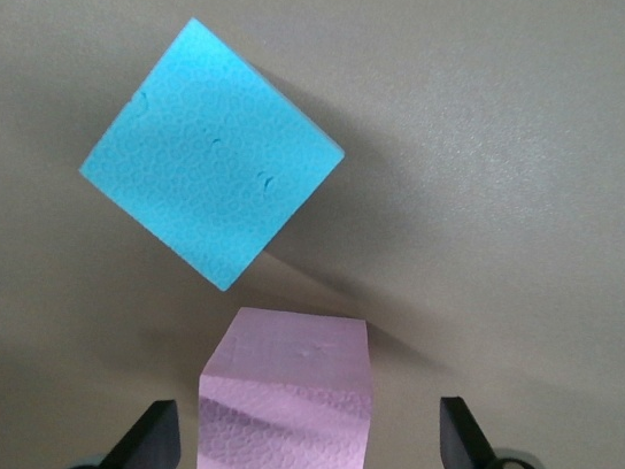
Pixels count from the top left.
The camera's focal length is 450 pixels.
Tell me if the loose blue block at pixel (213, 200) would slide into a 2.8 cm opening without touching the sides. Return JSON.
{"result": false}

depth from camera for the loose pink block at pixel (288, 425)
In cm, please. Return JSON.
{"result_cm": 15.0}

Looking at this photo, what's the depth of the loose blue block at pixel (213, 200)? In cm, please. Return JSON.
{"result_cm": 13.4}

